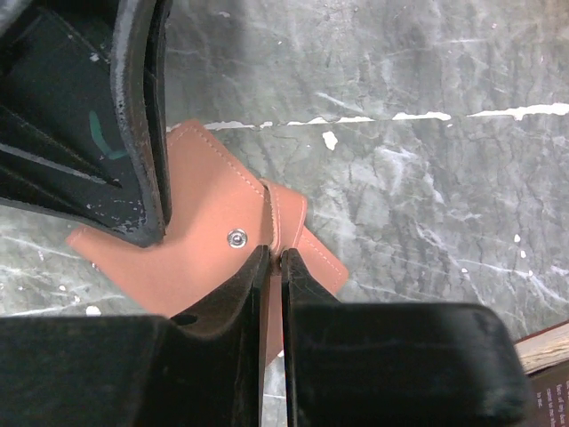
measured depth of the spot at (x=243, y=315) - 0.08 m
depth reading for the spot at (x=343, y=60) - 0.16 m
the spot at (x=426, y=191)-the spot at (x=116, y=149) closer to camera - The spot at (x=116, y=149)
